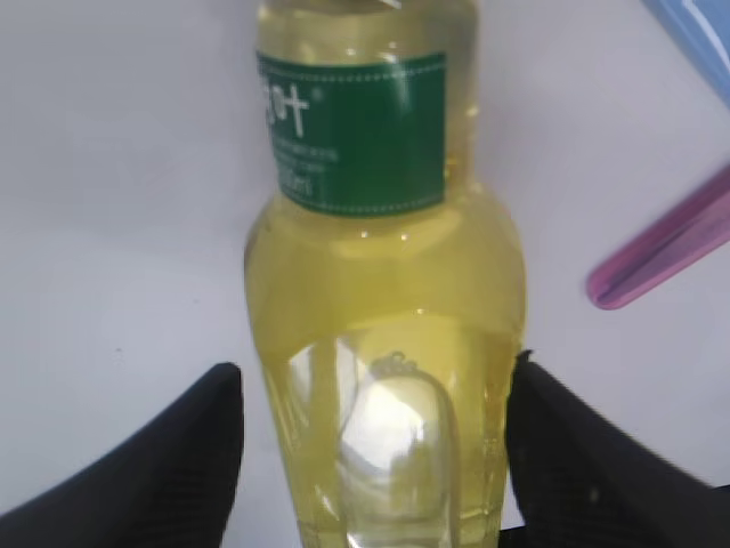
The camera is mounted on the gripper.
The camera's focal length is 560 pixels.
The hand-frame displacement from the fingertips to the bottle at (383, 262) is 0.1 centimetres to the right, 3.4 centimetres up and 0.4 centimetres back.
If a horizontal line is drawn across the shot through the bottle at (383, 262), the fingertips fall below it.
